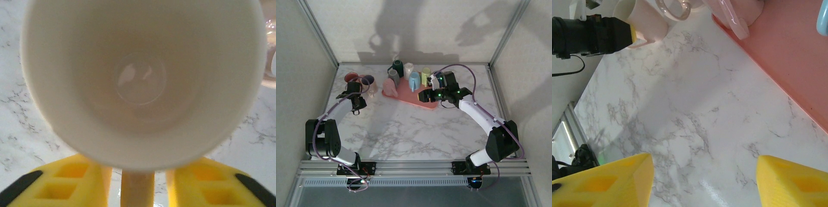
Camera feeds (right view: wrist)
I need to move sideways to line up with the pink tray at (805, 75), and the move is 134 mm to the right.
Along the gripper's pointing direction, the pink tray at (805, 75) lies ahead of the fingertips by 180 mm.
